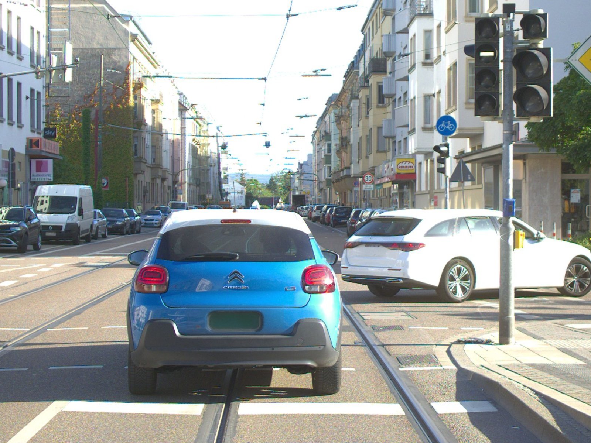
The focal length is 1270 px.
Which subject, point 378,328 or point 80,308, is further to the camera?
point 80,308

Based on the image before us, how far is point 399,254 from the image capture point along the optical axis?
768 inches

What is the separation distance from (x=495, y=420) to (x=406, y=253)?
1045 cm

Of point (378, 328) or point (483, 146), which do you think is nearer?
point (378, 328)

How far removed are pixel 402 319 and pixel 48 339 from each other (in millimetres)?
5001

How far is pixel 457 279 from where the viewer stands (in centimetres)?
1969

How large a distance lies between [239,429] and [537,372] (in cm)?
362

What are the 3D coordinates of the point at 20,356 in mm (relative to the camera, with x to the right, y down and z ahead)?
(-2785, 1364, 12852)

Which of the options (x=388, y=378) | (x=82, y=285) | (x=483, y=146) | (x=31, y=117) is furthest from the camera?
(x=31, y=117)

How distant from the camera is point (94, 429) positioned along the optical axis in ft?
28.2

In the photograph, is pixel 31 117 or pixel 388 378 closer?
pixel 388 378

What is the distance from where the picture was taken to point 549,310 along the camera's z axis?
18.8 metres

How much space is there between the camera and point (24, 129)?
5851 centimetres

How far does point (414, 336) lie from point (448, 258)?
4929 mm

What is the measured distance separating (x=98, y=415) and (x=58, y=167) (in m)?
53.9

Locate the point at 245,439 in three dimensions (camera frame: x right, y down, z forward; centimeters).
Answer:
(-34, 146, 856)

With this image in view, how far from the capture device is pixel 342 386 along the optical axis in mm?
9647

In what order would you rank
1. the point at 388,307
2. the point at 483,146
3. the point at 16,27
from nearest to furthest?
1. the point at 388,307
2. the point at 483,146
3. the point at 16,27

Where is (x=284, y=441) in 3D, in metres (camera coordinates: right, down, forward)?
(-0.07, 1.43, 8.27)

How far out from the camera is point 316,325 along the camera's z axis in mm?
9388

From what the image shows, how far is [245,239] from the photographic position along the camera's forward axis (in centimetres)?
960

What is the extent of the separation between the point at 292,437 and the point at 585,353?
5575 millimetres

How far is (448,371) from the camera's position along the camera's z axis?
11.7 meters
